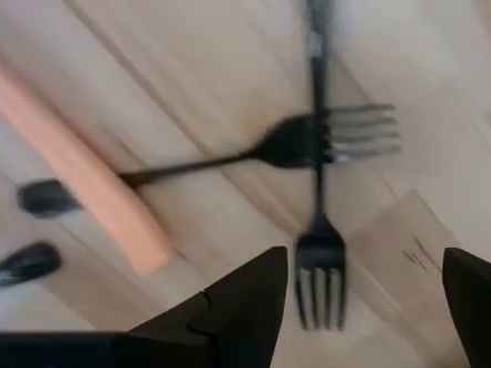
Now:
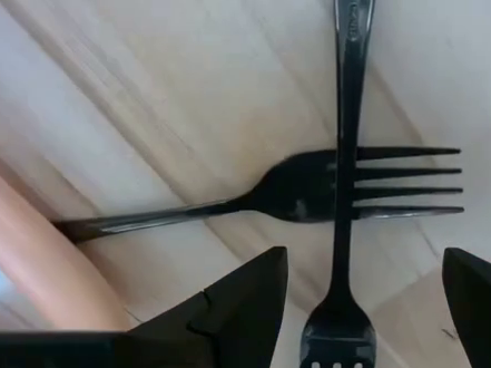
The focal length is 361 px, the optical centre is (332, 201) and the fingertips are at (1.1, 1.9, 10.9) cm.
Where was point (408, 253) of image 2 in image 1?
[369, 187]
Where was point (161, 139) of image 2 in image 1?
[187, 109]
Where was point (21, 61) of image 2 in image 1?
[94, 61]
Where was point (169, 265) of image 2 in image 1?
[197, 205]
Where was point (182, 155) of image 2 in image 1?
[201, 120]
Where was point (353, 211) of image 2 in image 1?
[325, 157]
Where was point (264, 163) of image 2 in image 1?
[261, 123]
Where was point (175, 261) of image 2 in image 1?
[201, 201]
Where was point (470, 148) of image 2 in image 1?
[408, 108]
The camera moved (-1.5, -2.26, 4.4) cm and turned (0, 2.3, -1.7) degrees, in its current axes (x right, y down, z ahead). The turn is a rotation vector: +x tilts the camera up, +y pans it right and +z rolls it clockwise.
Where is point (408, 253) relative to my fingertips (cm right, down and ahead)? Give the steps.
In image 1: (369, 187)
Lens distortion: small
Without the rotation = (369, 187) rotated by (0, -2.3, 1.7) degrees = (355, 188)
Disparity in y = 188 - 253 = -65 px
Pixels from centre = 188 - 201 = -13 px
Depth = (focal length × move down - pixels from centre × move ahead) / disparity = (361 × (-2.26) - (-13) × 4.4) / (-65) = (-815.86 - (-57.2)) / (-65) = -758.66 / (-65) = 11.7 cm
Right of the camera = (x - centre x) × depth / focal length = (408 - 332) × 11.7 / 361 = 2.5 cm
Down from the camera = (y - centre y) × depth / focal length = (253 - 201) × 11.7 / 361 = 1.7 cm
Offset = (right, down, depth) - fingertips = (2.5, 1.7, 11.7) - (1.1, 1.9, 10.9) = (1.4, -0.2, 0.8) cm
Is that point where the fingertips would close? maybe
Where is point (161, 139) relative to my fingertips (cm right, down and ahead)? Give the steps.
In image 1: (187, 109)
Lens distortion: small
Without the rotation = (187, 109) rotated by (0, -2.3, 1.7) degrees = (173, 103)
Disparity in y = 103 - 139 = -36 px
Pixels from centre = 103 - 201 = -98 px
Depth = (focal length × move down - pixels from centre × move ahead) / disparity = (361 × (-2.26) - (-98) × 4.4) / (-36) = (-815.86 - (-431.2)) / (-36) = -384.66 / (-36) = 10.7 cm
Right of the camera = (x - centre x) × depth / focal length = (161 - 332) × 10.7 / 361 = -5.1 cm
Down from the camera = (y - centre y) × depth / focal length = (139 - 201) × 10.7 / 361 = -1.8 cm
Offset = (right, down, depth) - fingertips = (-5.1, -1.8, 10.7) - (1.1, 1.9, 10.9) = (-6.2, -3.7, -0.2) cm
Is that point where the fingertips would close? no
